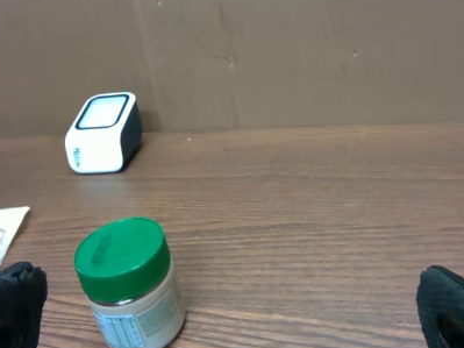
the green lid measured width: 6.1 centimeters
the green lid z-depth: 26.3 centimeters
